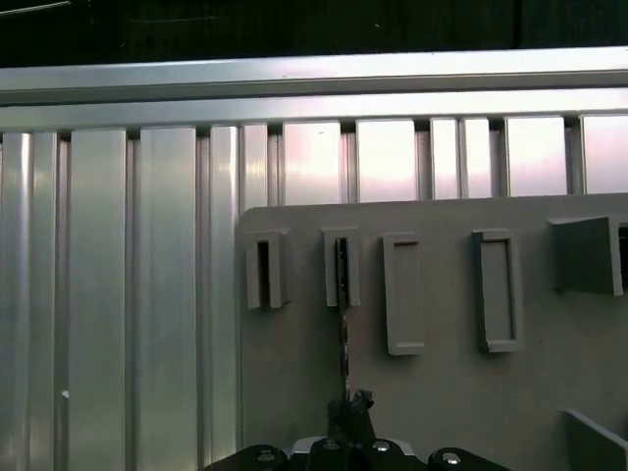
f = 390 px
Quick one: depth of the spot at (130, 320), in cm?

approximately 20.9 cm

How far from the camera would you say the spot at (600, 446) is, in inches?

approximately 6.6 in

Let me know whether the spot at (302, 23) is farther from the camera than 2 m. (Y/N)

N

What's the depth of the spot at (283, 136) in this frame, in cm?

approximately 21.0 cm

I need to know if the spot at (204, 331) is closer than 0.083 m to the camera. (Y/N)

N

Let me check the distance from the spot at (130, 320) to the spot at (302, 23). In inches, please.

approximately 34.1 in

